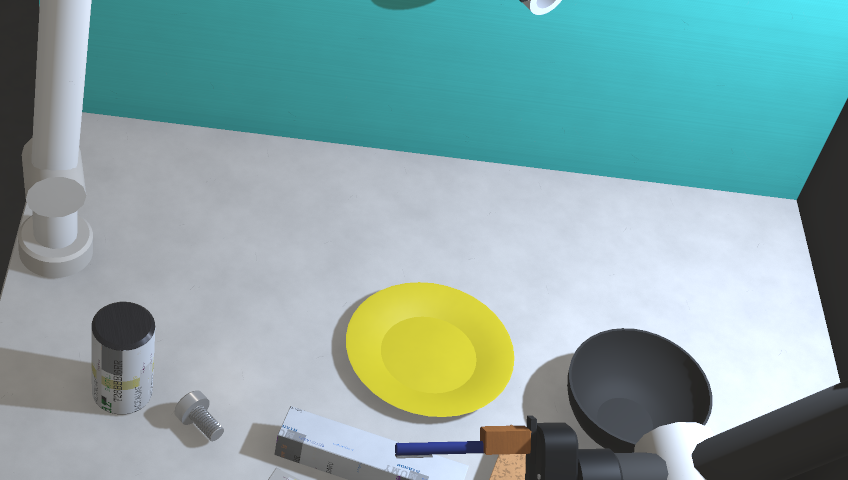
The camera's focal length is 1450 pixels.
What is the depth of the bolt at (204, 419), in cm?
158.4
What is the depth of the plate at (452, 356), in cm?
170.6
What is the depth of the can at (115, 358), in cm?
149.8
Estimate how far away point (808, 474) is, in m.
1.323
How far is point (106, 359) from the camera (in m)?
1.519
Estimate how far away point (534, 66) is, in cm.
184.0
